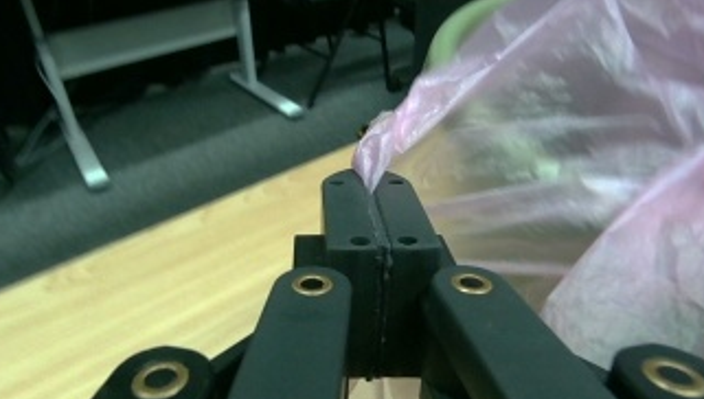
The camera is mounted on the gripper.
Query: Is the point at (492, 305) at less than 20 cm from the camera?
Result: yes
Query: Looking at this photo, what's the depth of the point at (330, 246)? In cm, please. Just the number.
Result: 8.7
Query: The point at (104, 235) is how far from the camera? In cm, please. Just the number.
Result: 132.1
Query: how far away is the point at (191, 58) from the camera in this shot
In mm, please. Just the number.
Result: 2087
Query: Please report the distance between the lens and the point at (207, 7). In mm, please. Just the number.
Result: 1841
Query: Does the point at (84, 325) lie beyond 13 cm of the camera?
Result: yes
